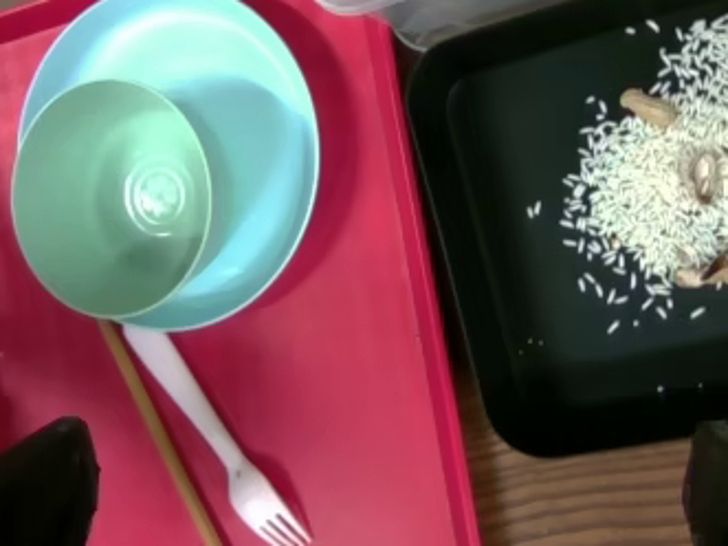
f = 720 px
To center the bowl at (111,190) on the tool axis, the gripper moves 15.9 centimeters to the left and 9.5 centimeters down.
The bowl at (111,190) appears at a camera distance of 40.3 centimeters.
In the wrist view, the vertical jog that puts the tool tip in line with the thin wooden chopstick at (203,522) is 25.4 centimeters down.
